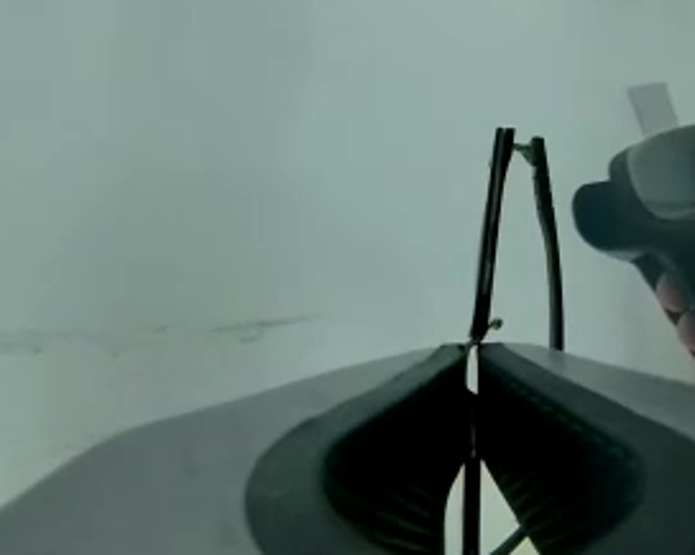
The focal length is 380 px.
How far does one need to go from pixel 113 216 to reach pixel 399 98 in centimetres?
40.3

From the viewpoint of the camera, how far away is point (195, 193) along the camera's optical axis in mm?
418

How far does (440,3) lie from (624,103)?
93.4 cm

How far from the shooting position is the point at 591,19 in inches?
34.01

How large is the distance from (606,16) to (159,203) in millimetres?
1463

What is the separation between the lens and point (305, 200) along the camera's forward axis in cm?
48.2

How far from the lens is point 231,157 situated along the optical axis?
0.43m

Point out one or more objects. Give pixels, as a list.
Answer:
- glasses (491, 239)

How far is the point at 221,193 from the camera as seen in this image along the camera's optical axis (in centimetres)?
43.1

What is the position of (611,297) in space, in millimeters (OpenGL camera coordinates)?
(732, -99, -954)

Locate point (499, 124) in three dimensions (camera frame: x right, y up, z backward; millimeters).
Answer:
(284, 286, -654)

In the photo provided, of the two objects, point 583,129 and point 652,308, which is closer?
point 583,129

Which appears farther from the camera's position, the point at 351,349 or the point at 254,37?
the point at 351,349

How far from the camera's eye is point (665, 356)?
1221 mm

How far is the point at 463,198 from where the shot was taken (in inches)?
24.39

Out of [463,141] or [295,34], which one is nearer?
[295,34]

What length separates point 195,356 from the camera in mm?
440

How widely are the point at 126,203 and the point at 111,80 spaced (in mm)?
124
